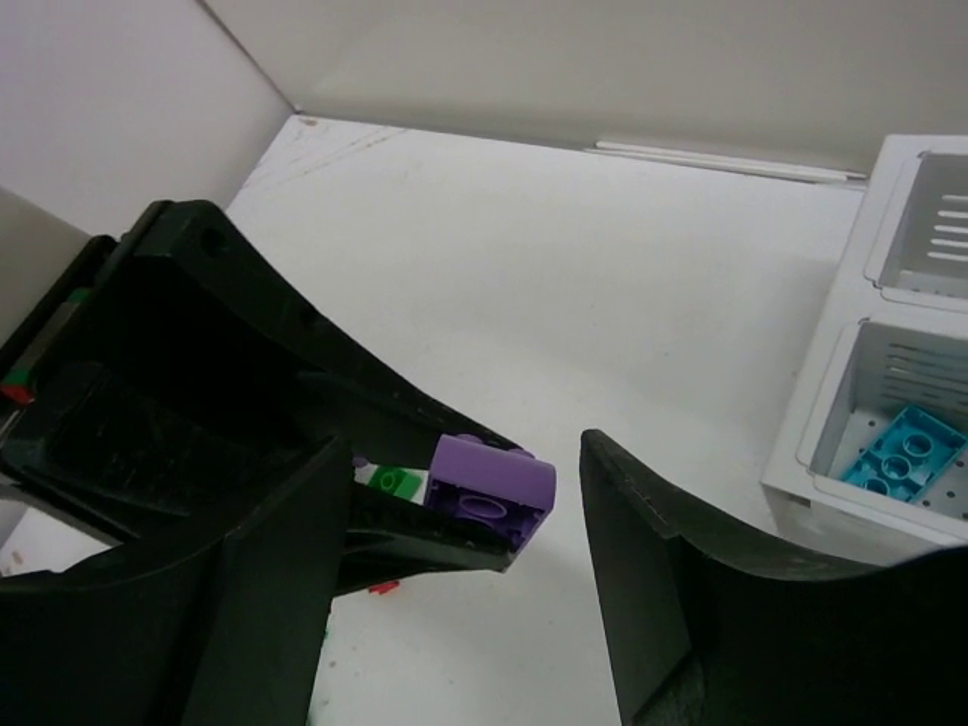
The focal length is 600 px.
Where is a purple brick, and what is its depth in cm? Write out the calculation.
Position in the image: (499, 490)
Edge pixels: (434, 458), (546, 513)
Span in the image = sqrt((546 - 434)^2 + (513 - 458)^2) = 125 px
Actual span ≈ 3.1 cm
Distance = focal length * actual span / span in the image = 600 * 3.1 / 125 = 14.9 cm
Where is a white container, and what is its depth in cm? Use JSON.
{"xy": [888, 348], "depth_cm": 27.3}
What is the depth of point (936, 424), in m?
0.30
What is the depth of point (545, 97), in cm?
56.0
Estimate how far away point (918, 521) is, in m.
0.22
